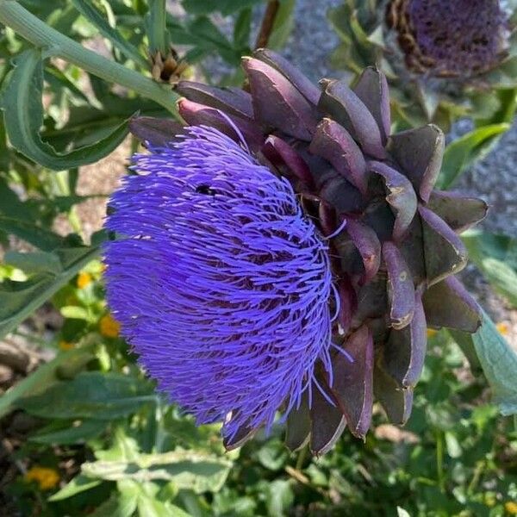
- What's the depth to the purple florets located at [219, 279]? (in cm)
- around 41.2 centimetres
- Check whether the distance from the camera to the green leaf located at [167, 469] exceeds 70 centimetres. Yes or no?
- no
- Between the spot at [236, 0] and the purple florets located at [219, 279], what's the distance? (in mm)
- around 144 millimetres
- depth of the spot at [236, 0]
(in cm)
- around 50.5 centimetres
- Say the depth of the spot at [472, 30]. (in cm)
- around 50.2 centimetres
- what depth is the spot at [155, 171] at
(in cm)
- around 41.4 centimetres
